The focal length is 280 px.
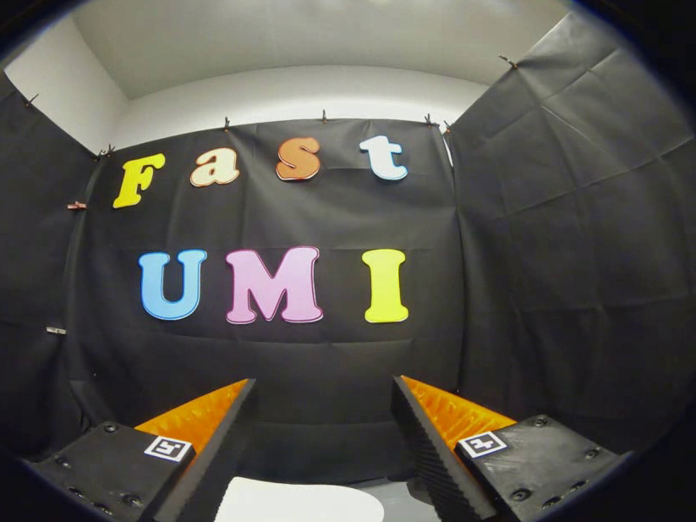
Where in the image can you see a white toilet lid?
(298,512)

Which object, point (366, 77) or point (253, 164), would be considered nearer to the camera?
point (253, 164)

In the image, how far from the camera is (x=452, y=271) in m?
1.003

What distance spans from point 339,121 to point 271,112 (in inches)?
15.63

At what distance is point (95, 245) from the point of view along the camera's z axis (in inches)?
36.49

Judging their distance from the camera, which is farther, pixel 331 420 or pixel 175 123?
pixel 175 123

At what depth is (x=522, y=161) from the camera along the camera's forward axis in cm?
73.4

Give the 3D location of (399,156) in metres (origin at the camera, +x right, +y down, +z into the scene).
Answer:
(0.235, -0.532, 1.136)

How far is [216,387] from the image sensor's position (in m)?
0.818

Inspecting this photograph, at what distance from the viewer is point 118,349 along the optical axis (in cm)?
81.1

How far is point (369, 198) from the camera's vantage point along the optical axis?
3.511ft

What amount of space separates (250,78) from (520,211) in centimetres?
217.0

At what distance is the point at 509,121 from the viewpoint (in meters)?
0.753

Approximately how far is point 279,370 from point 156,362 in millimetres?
513

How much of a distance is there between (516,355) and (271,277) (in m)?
0.890

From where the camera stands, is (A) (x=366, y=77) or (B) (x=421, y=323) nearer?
(B) (x=421, y=323)

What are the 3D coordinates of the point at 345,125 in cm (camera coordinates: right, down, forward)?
(0.0, -74.8, 118.9)

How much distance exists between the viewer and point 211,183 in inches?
41.98
